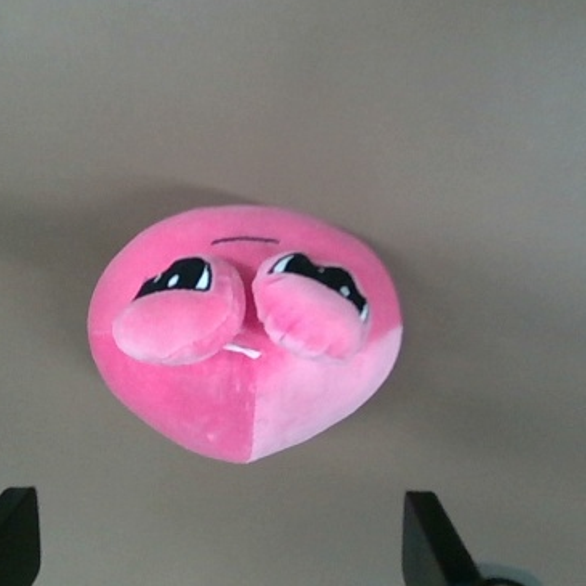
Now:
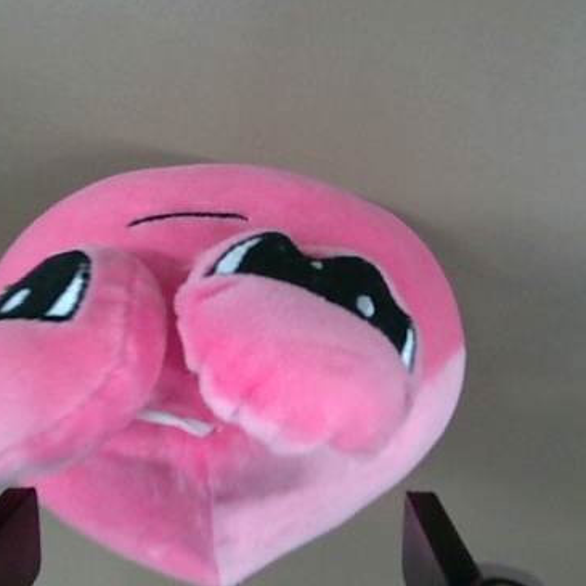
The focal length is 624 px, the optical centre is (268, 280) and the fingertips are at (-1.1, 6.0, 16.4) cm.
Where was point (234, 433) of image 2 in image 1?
[272, 357]
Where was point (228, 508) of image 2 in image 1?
[265, 400]
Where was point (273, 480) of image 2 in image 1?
[289, 387]
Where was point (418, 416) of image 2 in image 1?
[369, 359]
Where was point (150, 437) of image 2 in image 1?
[223, 359]
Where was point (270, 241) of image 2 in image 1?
[298, 257]
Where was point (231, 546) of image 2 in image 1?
[264, 424]
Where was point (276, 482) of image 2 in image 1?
[291, 388]
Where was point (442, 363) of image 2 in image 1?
[385, 332]
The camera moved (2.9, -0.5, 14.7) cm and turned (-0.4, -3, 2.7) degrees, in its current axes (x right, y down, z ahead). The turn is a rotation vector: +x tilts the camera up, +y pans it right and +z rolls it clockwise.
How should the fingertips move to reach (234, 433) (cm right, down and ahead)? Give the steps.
Match in image 1: (272, 357)
Lens distortion: small
Corrected for the turn = (272, 357) rotated by (0.4, 3, -2.7) degrees = (308, 352)
Disparity in y = 352 − 433 = -81 px
Pixels from centre = 352 − 280 = 72 px
Depth = (focal length × move down − pixels from centre × move ahead) / disparity = (624 × (-0.5) − 72 × 14.7) / (-81) = (-312 − 1058.4) / (-81) = -1370.4 / (-81) = 16.9 cm
Right of the camera = (x − centre x) × depth / focal length = (234 − 268) × 16.9 / 624 = -0.9 cm
Down from the camera = (y − centre y) × depth / focal length = (433 − 280) × 16.9 / 624 = 4.1 cm
From the fingertips = (right, down, depth) − fingertips = (-0.9, 4.1, 16.9) − (-1.1, 6.0, 16.4) = (0.2, -1.9, 0.5) cm
Between the fingers? maybe
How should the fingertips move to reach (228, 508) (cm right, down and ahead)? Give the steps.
Match in image 1: (265, 400)
Lens distortion: small
Corrected for the turn = (265, 400) rotated by (0.4, 3, -2.7) degrees = (303, 395)
Disparity in y = 395 − 508 = -113 px
Pixels from centre = 395 − 280 = 115 px
Depth = (focal length × move down − pixels from centre × move ahead) / disparity = (624 × (-0.5) − 115 × 14.7) / (-113) = (-312 − 1690.5) / (-113) = -2002.5 / (-113) = 17.7 cm
Right of the camera = (x − centre x) × depth / focal length = (228 − 268) × 17.7 / 624 = -1.1 cm
Down from the camera = (y − centre y) × depth / focal length = (508 − 280) × 17.7 / 624 = 6.5 cm
From the fingertips = (right, down, depth) − fingertips = (-1.1, 6.5, 17.7) − (-1.1, 6.0, 16.4) = (0.0, 0.5, 1.3) cm
Between the fingers? maybe
